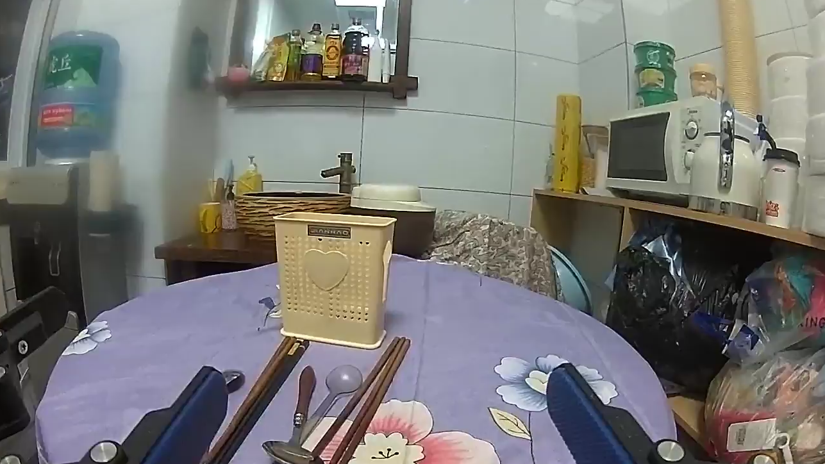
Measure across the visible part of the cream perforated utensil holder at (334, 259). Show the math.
Actual size: about 13.5 cm
Opposite edges: (279, 274), (386, 283)
Size in pixels = sqrt((386 - 279)^2 + (283 - 274)^2) = 107 px
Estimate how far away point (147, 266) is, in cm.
110.5
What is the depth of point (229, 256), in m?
1.044
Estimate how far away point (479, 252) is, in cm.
103.8
